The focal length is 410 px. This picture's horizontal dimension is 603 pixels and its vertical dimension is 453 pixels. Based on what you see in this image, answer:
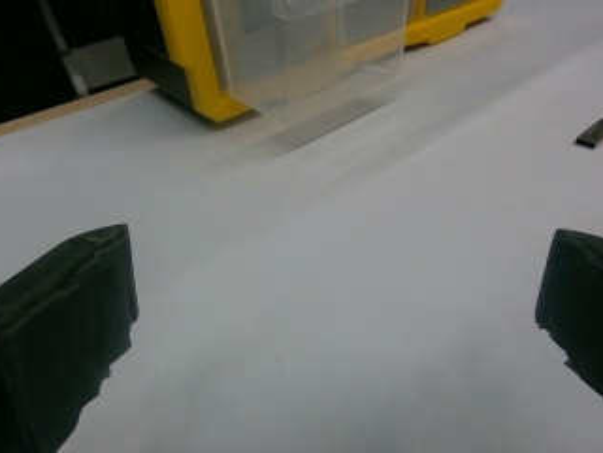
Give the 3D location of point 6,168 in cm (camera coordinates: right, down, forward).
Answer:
(-23.0, -4.5, 31.4)

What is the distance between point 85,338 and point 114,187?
9.12 inches

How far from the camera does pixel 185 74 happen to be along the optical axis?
296mm

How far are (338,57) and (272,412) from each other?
0.218 metres

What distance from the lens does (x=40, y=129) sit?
36.6 centimetres

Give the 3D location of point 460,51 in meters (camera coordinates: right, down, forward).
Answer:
(0.160, -0.175, 0.411)

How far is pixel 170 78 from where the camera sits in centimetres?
32.8

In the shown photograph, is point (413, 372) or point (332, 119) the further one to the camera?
point (332, 119)

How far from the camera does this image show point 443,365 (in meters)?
0.157

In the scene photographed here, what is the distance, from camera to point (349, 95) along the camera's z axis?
0.296m

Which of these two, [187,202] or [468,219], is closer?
[468,219]

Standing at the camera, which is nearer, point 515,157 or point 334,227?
point 334,227

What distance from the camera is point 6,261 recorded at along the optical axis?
0.229 m

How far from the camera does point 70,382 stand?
66 millimetres

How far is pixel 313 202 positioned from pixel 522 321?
124 mm

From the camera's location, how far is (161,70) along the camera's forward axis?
33.4 centimetres

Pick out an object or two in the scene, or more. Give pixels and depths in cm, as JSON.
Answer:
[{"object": "pulled-out drawer", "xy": [304, 48], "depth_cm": 24.6}]
